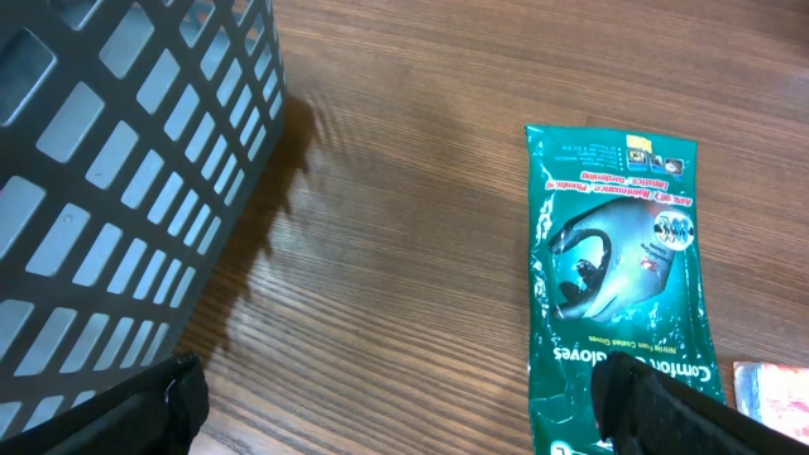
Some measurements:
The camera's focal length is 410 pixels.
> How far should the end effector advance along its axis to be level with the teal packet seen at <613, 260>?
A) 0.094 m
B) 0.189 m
B
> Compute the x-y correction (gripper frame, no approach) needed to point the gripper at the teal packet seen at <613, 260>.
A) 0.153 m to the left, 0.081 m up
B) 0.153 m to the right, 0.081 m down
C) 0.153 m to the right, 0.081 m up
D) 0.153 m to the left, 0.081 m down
B
